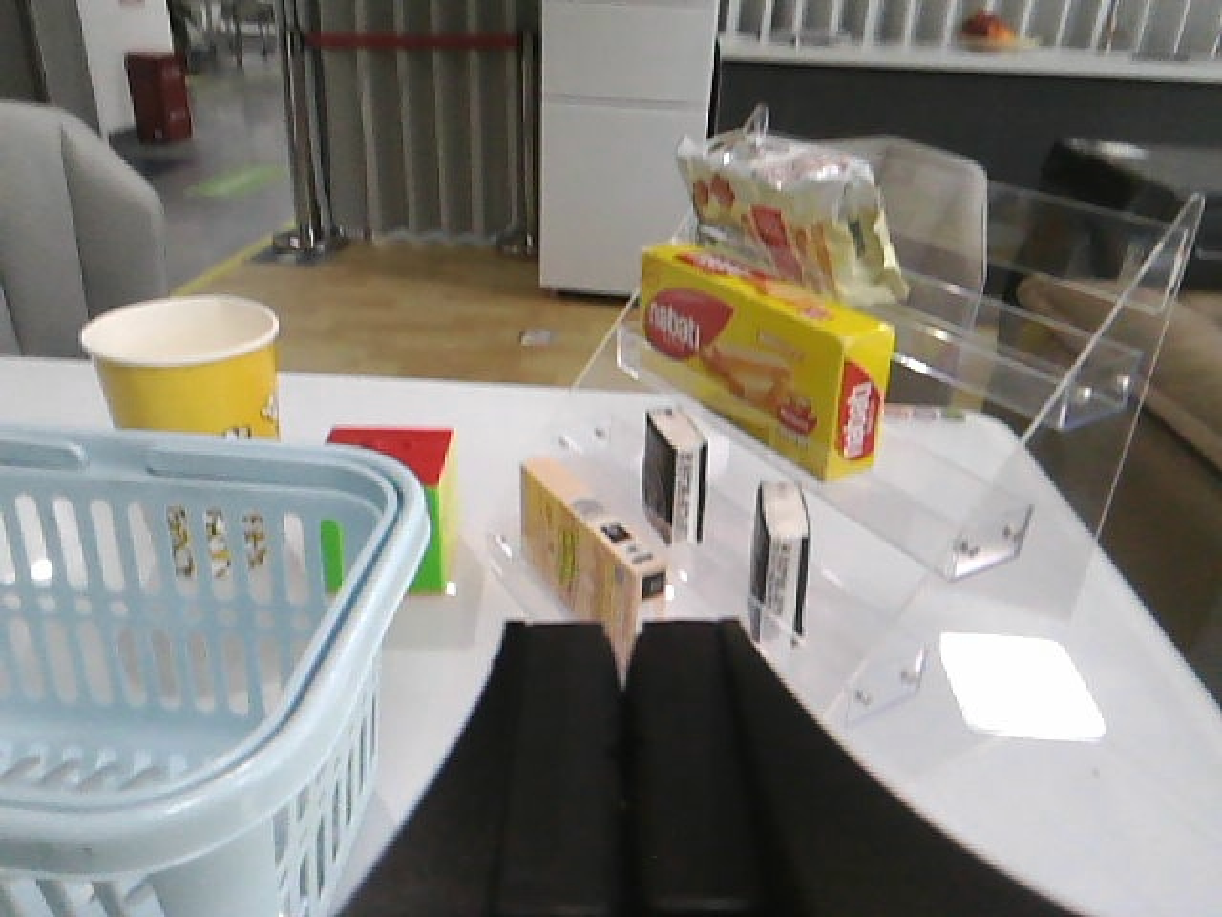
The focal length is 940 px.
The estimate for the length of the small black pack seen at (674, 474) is 8.3 cm.
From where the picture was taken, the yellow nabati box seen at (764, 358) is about 53.8 cm away.
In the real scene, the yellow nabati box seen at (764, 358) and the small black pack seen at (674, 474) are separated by 8.6 cm, point to point.
